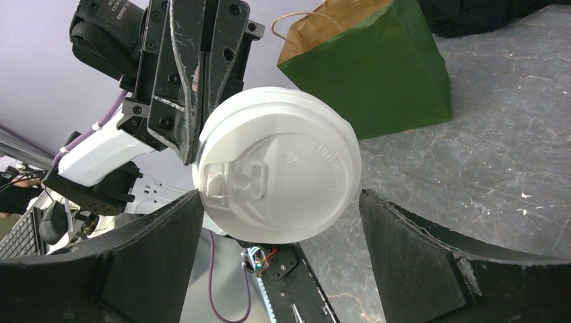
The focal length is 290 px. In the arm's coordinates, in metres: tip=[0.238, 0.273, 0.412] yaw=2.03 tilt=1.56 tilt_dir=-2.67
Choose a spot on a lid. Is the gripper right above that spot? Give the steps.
Lid: at (276, 167)
Spot straight below the gripper: (281, 195)
Error right in the picture ≈ 0.010 m
Error up in the picture ≈ 0.004 m
Picture right, in the arm's axes = (cos(yaw), sin(yaw)) = (cos(2.03), sin(2.03)) = (-0.443, 0.896)
Picture up, in the arm's axes = (-sin(yaw), cos(yaw)) = (-0.896, -0.443)
Move = error right × picture right + error up × picture up = 0.010 × (-0.443, 0.896) + 0.004 × (-0.896, -0.443) = (-0.008, 0.007) m
Goal = tip + move = (0.238, 0.273) + (-0.008, 0.007) = (0.230, 0.280) m
Length of the move = √((-0.008)² + 0.007²) = 0.011 m
Lined up (within 0.02 m)? 0.011 < 0.02, so yes
